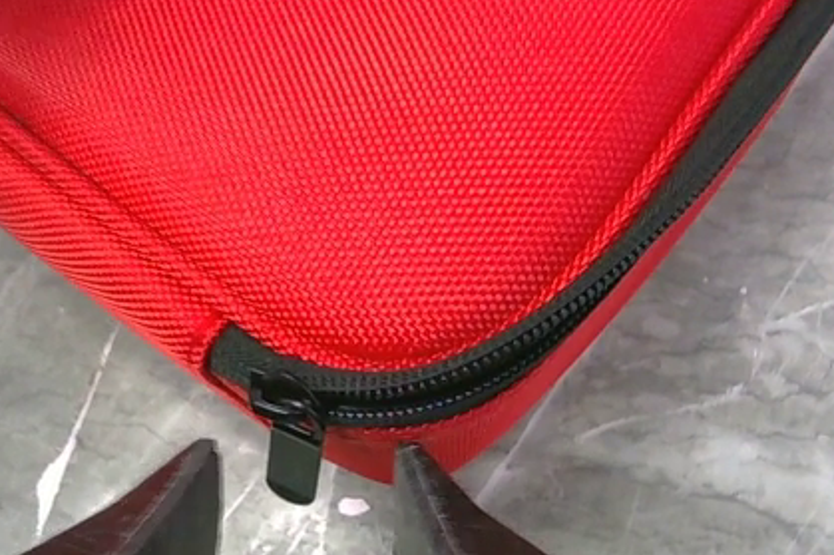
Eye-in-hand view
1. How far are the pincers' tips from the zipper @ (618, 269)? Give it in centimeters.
roughly 6.5 centimeters
